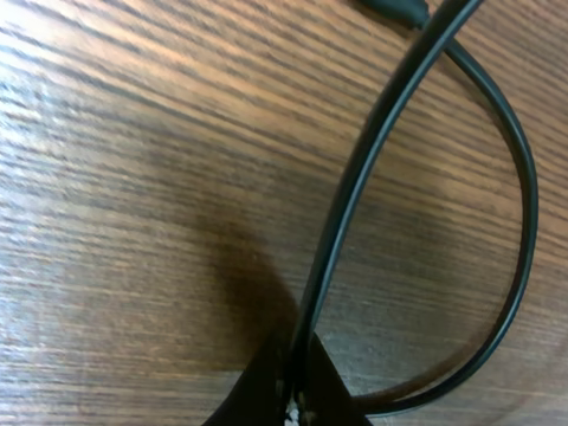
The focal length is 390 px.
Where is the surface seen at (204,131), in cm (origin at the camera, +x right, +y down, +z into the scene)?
(-1.7, -1.7, 8.1)

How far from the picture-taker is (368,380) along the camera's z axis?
11.0cm

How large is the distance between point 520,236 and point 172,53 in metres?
0.110

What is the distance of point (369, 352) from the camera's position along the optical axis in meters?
0.107

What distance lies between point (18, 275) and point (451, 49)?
10.9 centimetres

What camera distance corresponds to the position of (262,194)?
88mm

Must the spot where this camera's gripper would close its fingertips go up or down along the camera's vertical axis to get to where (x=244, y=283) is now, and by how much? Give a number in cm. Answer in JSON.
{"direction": "up", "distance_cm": 1.7}

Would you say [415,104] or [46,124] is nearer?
[46,124]

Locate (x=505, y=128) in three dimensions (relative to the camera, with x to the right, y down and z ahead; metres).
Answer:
(0.062, -0.024, 0.105)

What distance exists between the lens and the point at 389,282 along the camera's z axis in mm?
104

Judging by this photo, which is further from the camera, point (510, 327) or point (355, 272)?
point (510, 327)

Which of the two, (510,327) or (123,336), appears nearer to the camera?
(123,336)

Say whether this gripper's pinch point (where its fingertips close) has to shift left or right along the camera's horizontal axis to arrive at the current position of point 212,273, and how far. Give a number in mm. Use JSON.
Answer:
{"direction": "left", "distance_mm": 18}

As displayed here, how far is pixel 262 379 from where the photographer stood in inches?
2.66

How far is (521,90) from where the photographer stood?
0.341ft

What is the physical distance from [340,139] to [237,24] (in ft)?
0.110

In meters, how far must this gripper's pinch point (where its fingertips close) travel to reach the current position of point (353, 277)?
0.024

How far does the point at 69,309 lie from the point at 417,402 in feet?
0.327

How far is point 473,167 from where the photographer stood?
0.343 feet

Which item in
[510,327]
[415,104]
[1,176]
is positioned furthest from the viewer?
[510,327]

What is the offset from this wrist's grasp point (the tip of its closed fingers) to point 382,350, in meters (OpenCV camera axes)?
(0.027, 0.006, 0.014)

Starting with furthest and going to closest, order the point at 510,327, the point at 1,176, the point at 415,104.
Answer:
the point at 510,327 → the point at 415,104 → the point at 1,176

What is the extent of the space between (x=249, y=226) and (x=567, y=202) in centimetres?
10.3

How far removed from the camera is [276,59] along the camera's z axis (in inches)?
3.24

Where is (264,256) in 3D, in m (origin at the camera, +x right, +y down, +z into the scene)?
(-0.005, 0.010, 0.091)

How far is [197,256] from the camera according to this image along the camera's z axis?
8.6 cm
